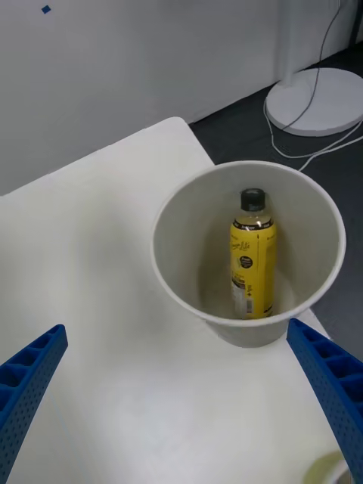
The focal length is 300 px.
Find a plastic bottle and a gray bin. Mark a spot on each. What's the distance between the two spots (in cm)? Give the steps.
Plastic bottle: pixel (252, 265), depth ≈ 40.1 cm
Gray bin: pixel (178, 249), depth ≈ 40.7 cm
Offset across the image ≈ 10.3 cm
Depth offset = 40.7 − 40.1 = 0.6 cm
Total distance = √(offset across the image² + depth offset²) = √(10.3² + 0.6²) = 10.3 cm
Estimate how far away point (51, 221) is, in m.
0.723
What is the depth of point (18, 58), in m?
1.262
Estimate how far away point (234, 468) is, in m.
0.403
